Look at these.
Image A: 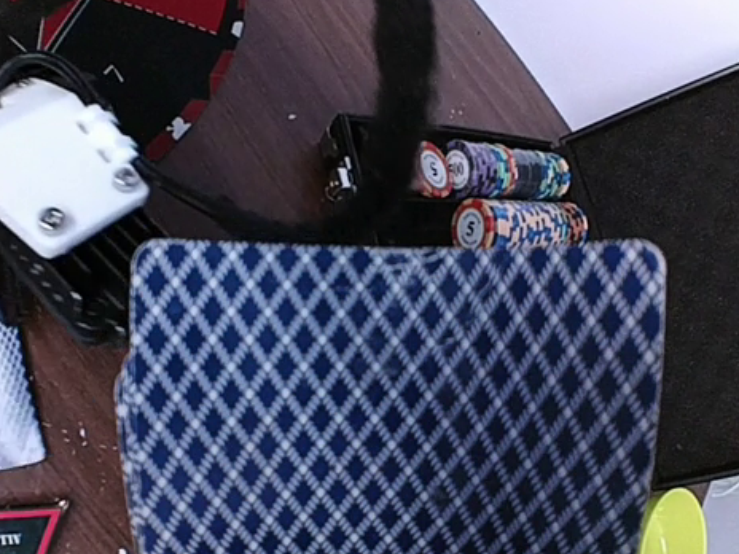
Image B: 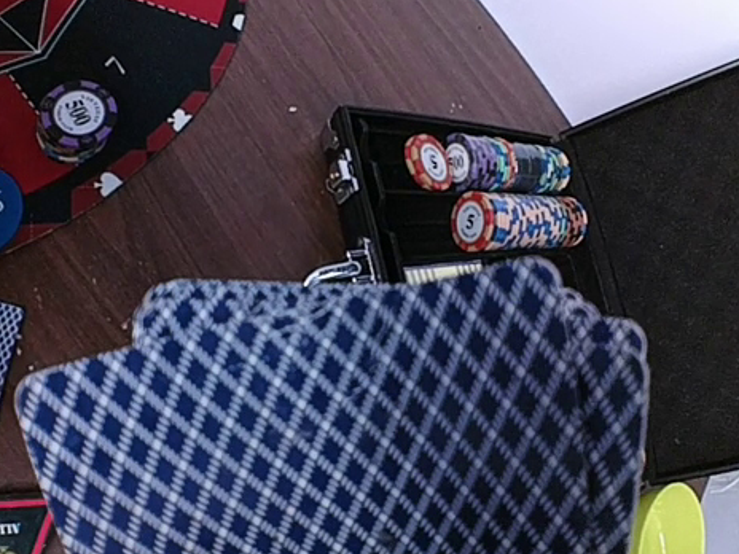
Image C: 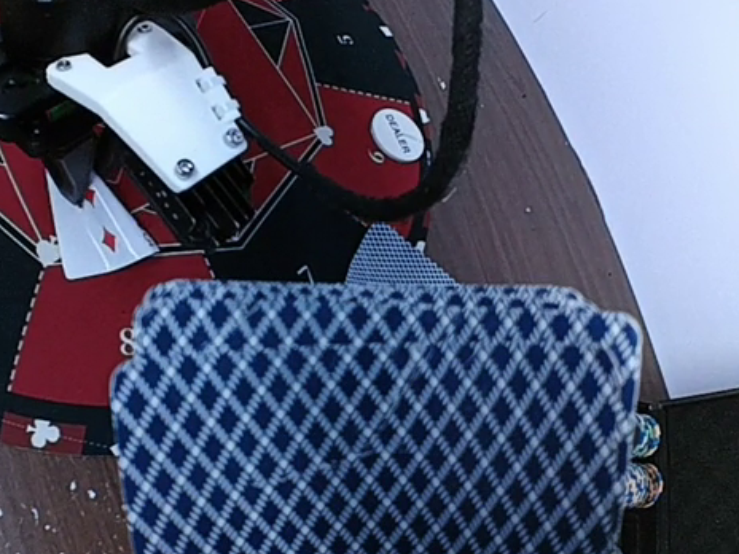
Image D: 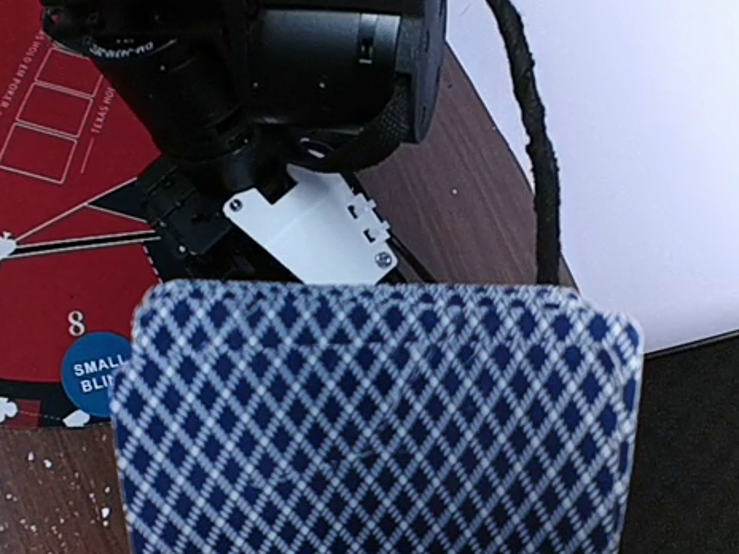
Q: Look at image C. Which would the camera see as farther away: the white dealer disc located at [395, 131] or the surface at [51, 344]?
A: white dealer disc located at [395, 131]
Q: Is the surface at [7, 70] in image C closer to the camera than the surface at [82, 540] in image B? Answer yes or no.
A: No.
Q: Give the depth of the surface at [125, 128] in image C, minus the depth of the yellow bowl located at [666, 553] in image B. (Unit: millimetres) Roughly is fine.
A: -201
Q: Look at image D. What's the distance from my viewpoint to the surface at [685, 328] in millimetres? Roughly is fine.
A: 508
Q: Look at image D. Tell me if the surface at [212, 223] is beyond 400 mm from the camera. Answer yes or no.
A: No.
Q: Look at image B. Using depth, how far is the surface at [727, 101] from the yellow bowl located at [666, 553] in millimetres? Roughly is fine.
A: 371
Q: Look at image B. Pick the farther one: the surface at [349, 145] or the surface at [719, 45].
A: surface at [719, 45]
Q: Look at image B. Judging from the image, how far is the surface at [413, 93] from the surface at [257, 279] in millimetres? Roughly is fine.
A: 200
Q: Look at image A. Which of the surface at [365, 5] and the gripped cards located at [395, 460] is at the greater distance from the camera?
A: surface at [365, 5]
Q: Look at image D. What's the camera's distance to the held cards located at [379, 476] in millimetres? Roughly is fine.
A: 57
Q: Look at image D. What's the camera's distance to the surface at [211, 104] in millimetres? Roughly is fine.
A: 186
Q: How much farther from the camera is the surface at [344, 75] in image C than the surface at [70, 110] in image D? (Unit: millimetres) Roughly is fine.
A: 92
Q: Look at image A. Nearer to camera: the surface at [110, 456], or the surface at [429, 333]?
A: surface at [429, 333]
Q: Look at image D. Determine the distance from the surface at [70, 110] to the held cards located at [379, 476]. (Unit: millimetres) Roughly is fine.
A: 353
